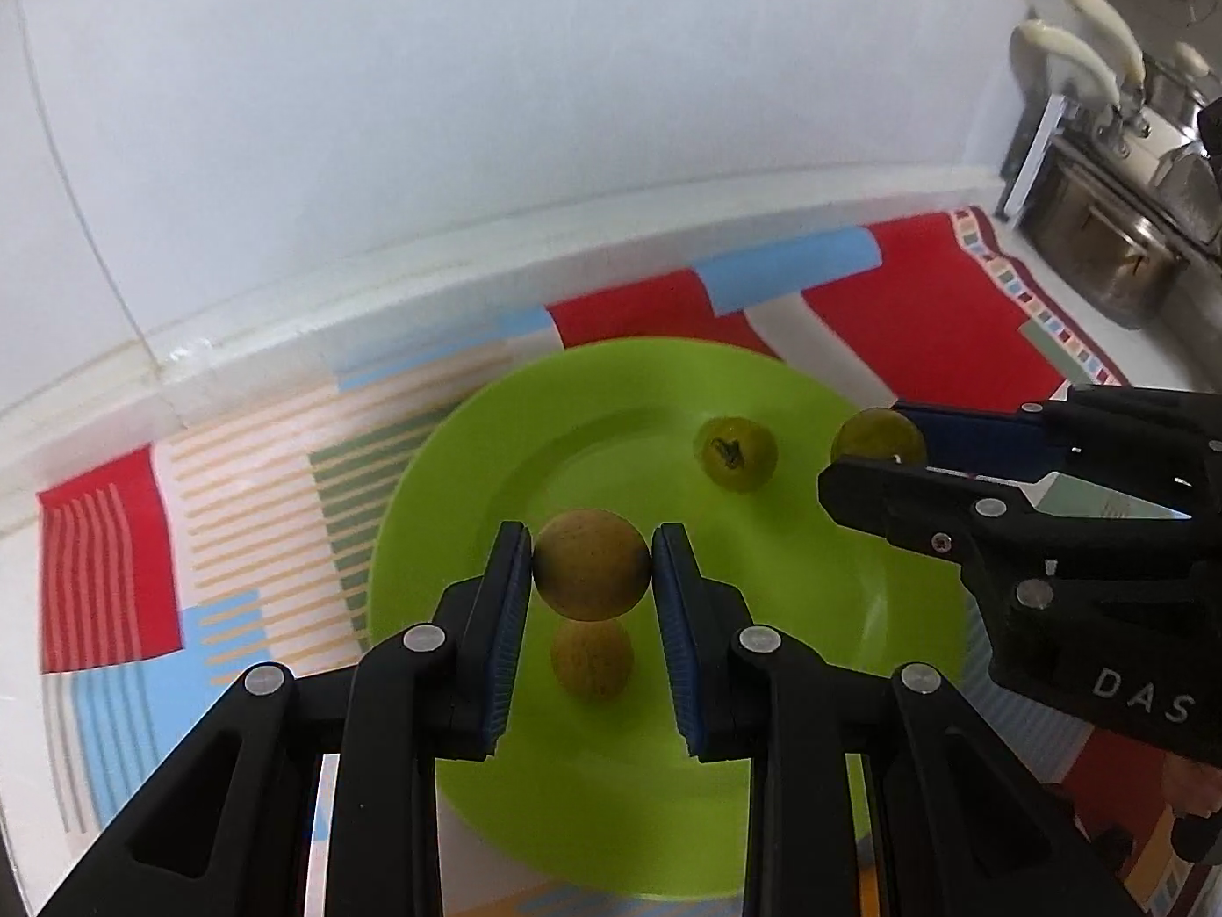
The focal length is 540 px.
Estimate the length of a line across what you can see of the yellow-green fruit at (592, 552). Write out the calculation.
Physical size ≈ 2.5 cm
Edges: (592, 509), (592, 621)
Size in the image = 621 - 509 = 112 px
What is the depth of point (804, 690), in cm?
6.2
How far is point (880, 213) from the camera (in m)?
0.339
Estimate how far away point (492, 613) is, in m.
0.083
